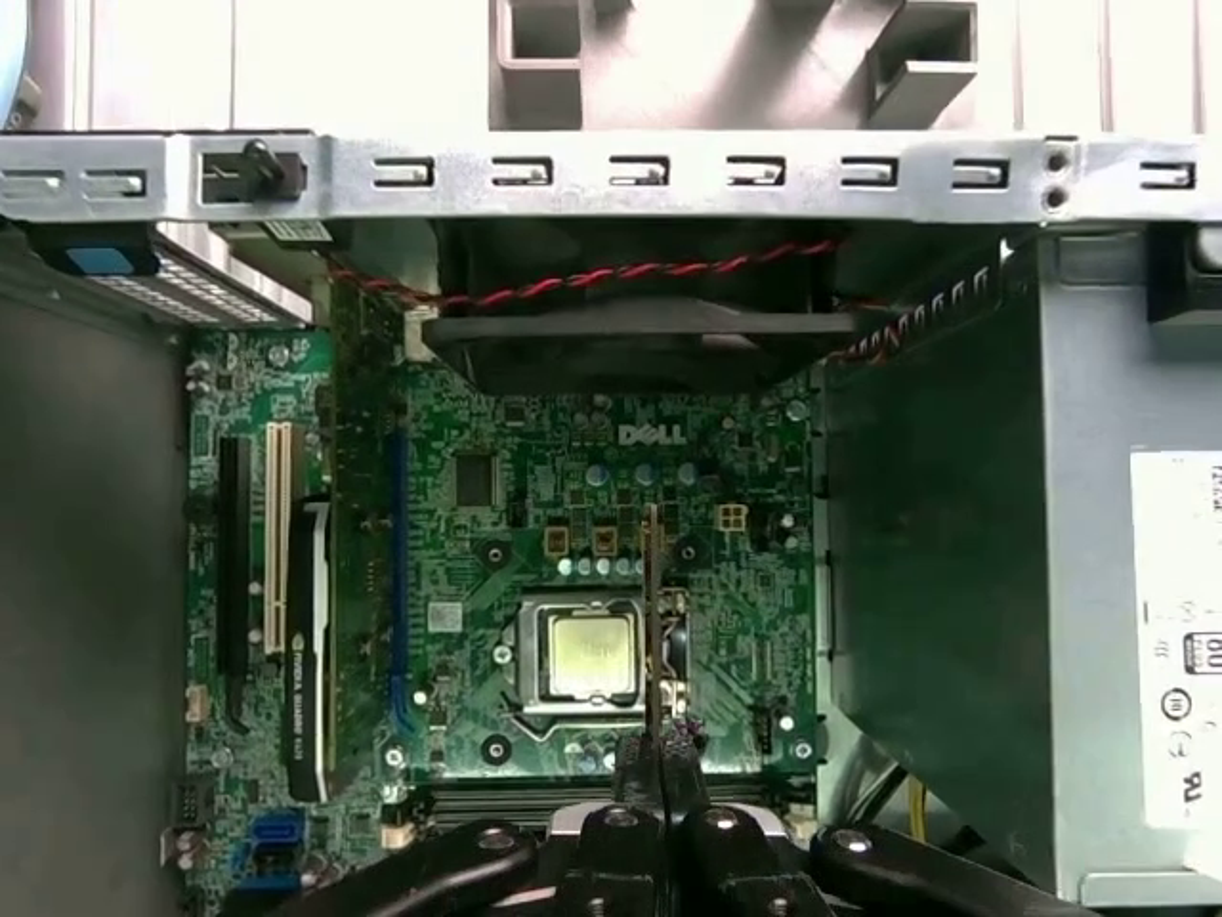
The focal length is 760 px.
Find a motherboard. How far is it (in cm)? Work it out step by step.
Location: (417, 549)
Opposite edges: (188, 601), (814, 601)
Apparent span = 814 - 188 = 626 px
Real span ≈ 24.4 cm
Distance = focal length · real span / apparent span = 760 · 24.4 / 626 = 29.6 cm
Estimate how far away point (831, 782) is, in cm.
30.5
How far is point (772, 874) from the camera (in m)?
0.096
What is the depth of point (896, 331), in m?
0.235
